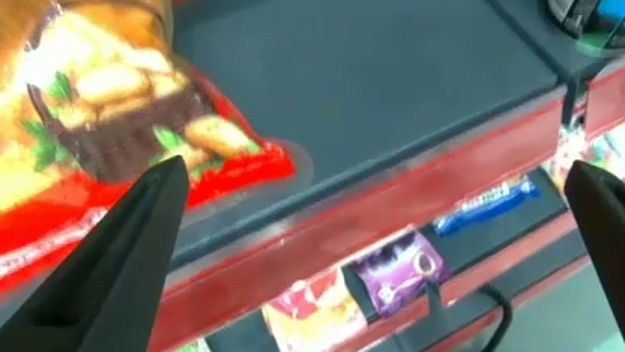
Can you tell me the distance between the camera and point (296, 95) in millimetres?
275

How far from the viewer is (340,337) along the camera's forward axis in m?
0.601

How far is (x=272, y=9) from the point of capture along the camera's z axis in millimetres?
307

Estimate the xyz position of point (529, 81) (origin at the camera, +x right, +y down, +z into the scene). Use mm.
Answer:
(123, -53, 276)

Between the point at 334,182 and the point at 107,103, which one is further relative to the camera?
the point at 334,182

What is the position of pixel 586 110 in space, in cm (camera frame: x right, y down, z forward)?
(16.3, -3.9, 28.6)

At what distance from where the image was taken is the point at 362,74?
0.925 ft

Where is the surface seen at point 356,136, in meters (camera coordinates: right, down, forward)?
(0.024, -0.021, 0.261)

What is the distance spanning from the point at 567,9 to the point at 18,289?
0.318 metres

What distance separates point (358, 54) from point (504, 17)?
98 mm

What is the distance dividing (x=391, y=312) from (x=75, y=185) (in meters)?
0.479

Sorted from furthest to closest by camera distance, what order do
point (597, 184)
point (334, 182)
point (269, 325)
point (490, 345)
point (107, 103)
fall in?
point (490, 345)
point (269, 325)
point (334, 182)
point (107, 103)
point (597, 184)

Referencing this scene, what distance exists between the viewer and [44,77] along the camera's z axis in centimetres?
19.7

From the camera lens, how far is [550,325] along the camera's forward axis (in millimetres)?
1082

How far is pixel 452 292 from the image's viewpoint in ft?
2.123

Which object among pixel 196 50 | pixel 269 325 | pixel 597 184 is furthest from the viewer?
pixel 269 325

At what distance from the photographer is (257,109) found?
0.890 ft

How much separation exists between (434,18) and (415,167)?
0.345 ft

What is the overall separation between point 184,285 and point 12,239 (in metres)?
0.072

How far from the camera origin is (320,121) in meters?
0.267

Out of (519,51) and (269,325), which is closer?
(519,51)

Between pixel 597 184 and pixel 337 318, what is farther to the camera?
pixel 337 318
